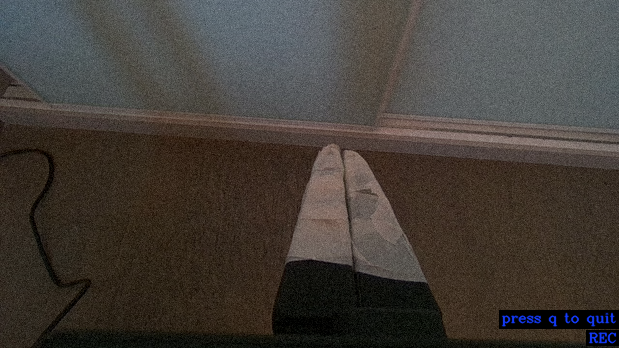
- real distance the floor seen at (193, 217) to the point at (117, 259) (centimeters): 18.7
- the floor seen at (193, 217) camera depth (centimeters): 75.2
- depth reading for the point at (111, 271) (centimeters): 69.4
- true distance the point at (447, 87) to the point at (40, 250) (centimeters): 96.4
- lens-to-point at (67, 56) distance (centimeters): 63.3
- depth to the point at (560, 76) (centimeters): 57.7
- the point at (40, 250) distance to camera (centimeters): 70.7
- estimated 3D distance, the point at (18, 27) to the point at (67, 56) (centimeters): 7.8
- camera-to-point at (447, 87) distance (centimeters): 62.2
